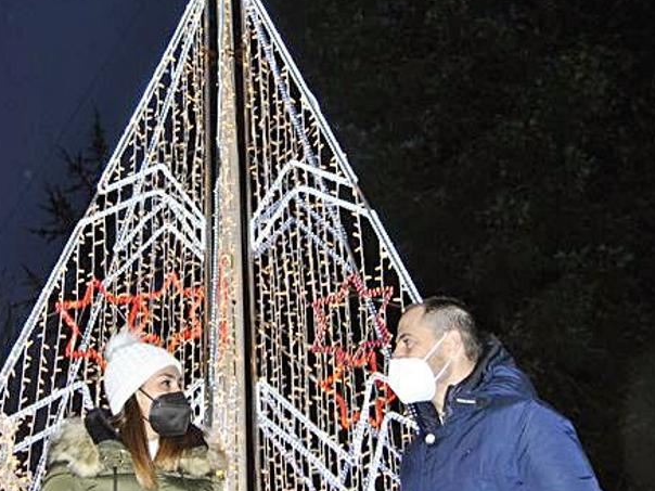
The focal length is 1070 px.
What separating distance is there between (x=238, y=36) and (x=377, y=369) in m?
1.64

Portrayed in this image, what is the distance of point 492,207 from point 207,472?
613 centimetres

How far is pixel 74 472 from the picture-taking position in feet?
7.64

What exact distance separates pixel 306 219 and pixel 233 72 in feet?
2.59

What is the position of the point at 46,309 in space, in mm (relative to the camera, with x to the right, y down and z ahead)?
(-957, 219, 3576)

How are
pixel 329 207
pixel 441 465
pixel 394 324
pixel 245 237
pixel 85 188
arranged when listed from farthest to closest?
pixel 85 188, pixel 394 324, pixel 329 207, pixel 245 237, pixel 441 465

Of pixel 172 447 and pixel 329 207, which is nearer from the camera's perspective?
pixel 172 447

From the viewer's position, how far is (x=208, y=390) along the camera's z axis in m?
3.21

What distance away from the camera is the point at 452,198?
879 cm

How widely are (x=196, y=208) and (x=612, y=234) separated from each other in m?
4.99

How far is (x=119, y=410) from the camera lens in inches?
99.3

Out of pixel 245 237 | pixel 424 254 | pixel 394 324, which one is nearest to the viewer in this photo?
pixel 245 237

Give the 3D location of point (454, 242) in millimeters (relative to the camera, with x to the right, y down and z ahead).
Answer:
(1017, -25, 8888)

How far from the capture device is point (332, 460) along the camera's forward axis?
561 centimetres

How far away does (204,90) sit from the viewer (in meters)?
3.65

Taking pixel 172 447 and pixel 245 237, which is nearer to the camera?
pixel 172 447

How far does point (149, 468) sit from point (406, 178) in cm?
678

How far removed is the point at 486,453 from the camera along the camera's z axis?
2197mm

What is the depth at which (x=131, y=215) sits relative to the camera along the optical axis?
393 cm

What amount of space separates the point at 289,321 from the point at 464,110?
17.3ft

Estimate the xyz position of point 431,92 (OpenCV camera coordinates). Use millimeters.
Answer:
(832, -1247, 8953)

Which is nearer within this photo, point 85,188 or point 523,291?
point 523,291

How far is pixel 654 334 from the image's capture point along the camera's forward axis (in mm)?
8352
